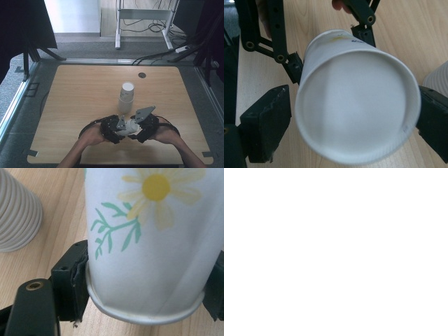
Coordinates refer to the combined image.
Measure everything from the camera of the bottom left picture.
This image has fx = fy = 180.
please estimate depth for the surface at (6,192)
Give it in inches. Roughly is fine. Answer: Maybe 6 inches.
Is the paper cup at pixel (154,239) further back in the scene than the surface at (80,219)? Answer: Nope
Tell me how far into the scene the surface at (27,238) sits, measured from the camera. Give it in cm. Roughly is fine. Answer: 18 centimeters, roughly.
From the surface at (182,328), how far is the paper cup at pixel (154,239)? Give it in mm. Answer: Around 118 millimeters, point to point.
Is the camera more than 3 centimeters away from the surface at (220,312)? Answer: Yep
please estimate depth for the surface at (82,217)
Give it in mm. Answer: Around 181 millimeters.
